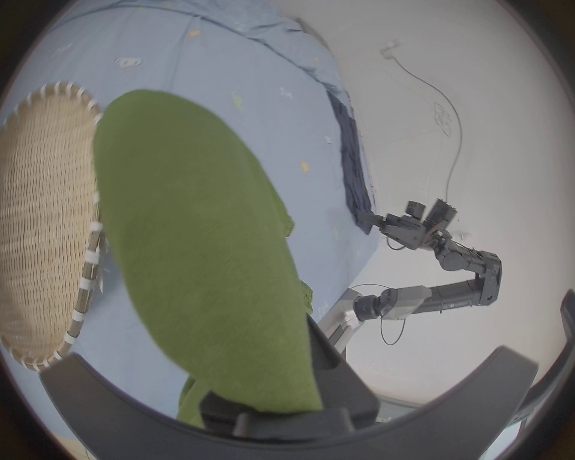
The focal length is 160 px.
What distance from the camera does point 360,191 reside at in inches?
27.30

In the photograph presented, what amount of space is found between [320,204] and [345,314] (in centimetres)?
36.0

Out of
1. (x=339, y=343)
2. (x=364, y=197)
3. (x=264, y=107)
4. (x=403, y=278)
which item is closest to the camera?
(x=264, y=107)

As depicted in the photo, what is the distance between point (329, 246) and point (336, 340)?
285mm

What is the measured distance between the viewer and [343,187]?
0.57 metres

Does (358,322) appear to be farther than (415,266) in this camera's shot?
No

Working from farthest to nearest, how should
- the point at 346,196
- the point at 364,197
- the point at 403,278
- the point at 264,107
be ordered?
the point at 403,278 > the point at 364,197 > the point at 346,196 > the point at 264,107

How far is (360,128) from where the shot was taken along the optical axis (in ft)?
2.91

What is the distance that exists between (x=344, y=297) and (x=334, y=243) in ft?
0.65

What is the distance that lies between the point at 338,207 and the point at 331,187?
73 mm

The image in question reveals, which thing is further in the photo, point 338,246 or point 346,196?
point 346,196

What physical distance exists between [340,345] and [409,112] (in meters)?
1.24

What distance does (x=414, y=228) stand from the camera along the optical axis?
0.792 ft

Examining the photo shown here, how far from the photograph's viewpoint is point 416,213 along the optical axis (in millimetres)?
269

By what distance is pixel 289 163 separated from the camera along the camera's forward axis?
35.5cm

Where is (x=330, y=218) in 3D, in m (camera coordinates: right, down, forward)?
(0.137, -0.036, 0.480)

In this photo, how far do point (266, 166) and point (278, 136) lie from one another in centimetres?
9.9

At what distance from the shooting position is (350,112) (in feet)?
2.61

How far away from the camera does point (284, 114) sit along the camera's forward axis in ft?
1.17

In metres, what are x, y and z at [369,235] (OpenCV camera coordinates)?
(0.440, 0.028, 0.774)

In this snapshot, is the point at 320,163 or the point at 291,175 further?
the point at 320,163

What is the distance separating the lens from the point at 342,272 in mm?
522

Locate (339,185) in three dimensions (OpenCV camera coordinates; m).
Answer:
(0.192, -0.167, 0.548)
